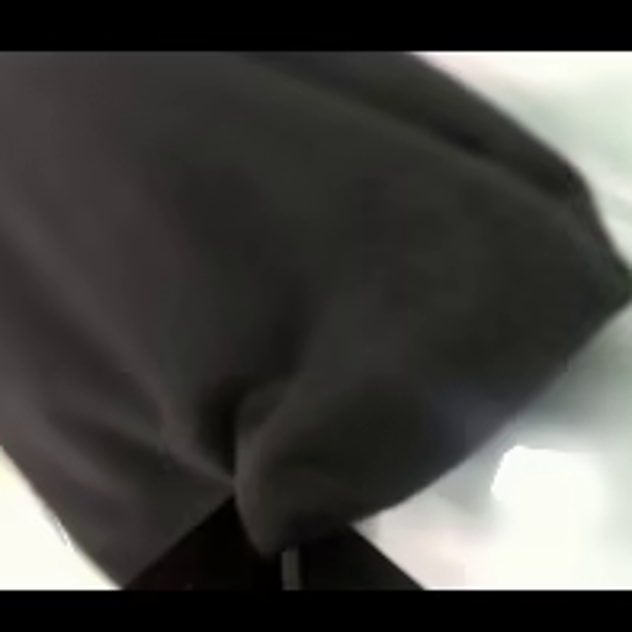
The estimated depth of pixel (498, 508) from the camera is 0.16 metres.
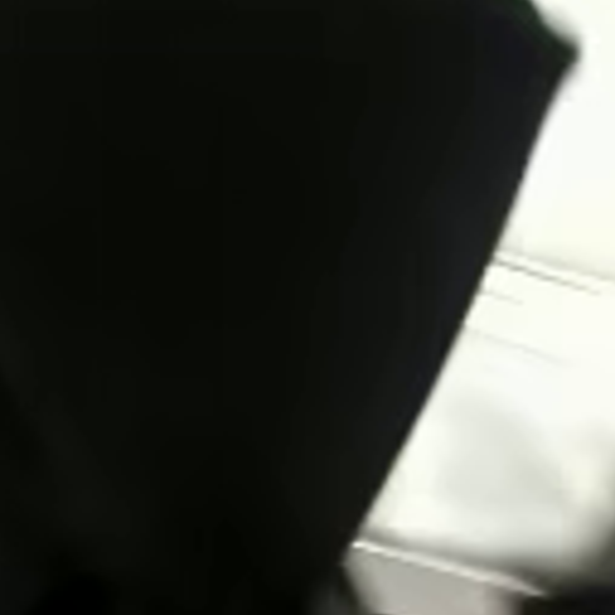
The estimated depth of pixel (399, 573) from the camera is 0.41 metres.
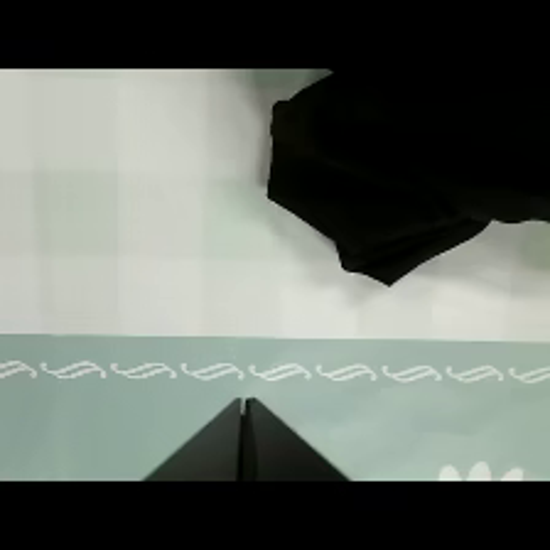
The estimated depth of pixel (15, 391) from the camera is 0.31 metres.
